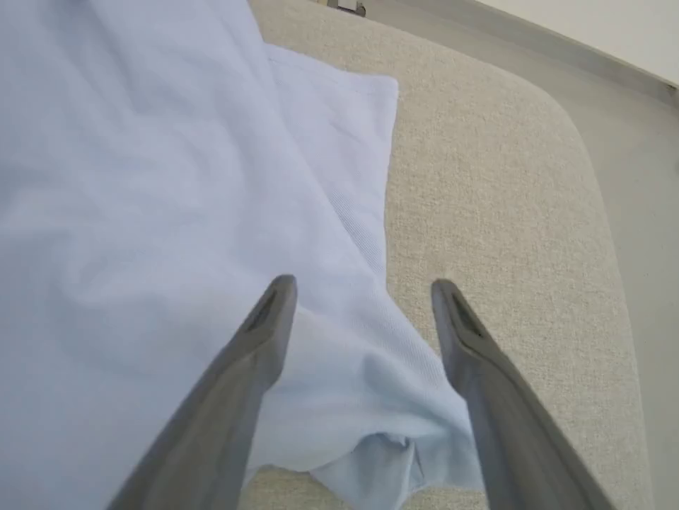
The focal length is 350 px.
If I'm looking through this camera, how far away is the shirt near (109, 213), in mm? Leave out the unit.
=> 160
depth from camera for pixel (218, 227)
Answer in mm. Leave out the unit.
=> 176
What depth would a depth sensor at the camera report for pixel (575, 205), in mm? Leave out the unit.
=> 282
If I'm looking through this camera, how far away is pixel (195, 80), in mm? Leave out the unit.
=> 193
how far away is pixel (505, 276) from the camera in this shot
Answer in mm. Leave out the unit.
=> 231
